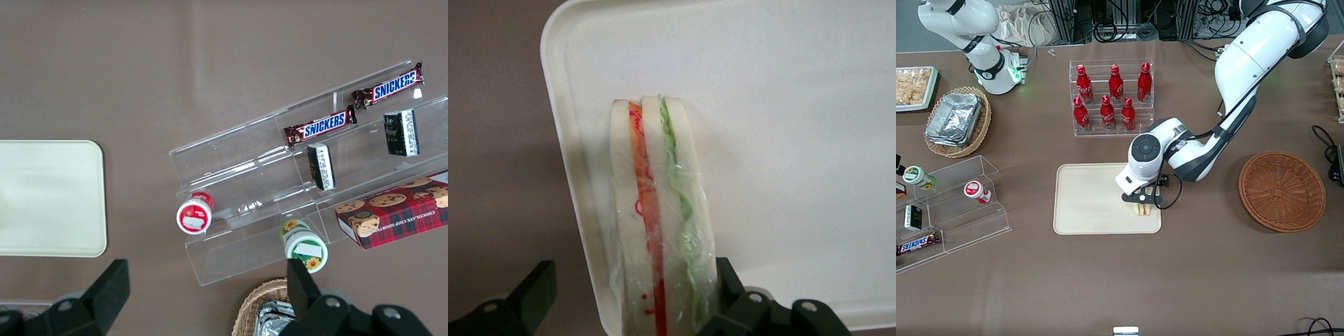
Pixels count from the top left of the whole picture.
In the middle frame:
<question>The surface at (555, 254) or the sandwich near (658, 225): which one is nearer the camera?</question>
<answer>sandwich near (658, 225)</answer>
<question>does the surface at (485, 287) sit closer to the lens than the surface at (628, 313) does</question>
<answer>no</answer>
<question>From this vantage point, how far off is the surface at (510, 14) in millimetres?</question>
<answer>181</answer>
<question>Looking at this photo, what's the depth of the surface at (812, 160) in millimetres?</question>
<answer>199</answer>
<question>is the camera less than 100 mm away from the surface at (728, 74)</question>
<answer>no</answer>
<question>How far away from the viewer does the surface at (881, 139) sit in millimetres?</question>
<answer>195</answer>
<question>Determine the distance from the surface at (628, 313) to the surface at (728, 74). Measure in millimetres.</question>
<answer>157</answer>
